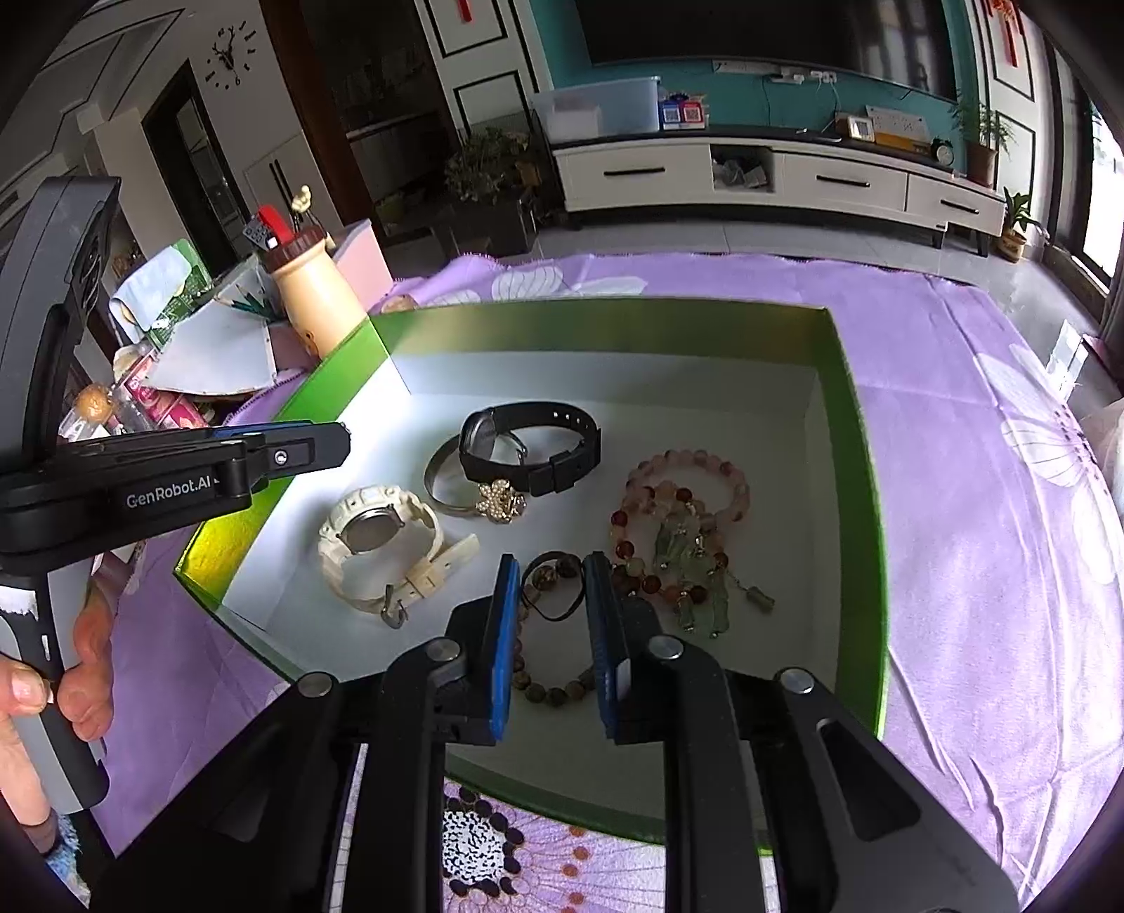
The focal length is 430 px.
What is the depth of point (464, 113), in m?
1.500
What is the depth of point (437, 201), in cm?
275.7
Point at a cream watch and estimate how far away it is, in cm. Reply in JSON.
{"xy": [369, 518], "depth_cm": 19.8}
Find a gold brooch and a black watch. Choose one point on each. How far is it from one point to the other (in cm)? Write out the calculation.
Gold brooch: pixel (501, 502), depth ≈ 20.6 cm
Black watch: pixel (548, 477), depth ≈ 20.5 cm
Difference across the image ≈ 2.6 cm
Depth difference = 20.6 - 20.5 = 0.1 cm
Distance = √(difference across the image² + depth difference²) = √(2.6² + 0.1²) = 2.6 cm
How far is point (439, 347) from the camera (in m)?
0.262
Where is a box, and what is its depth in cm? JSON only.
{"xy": [751, 385], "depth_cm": 20.8}
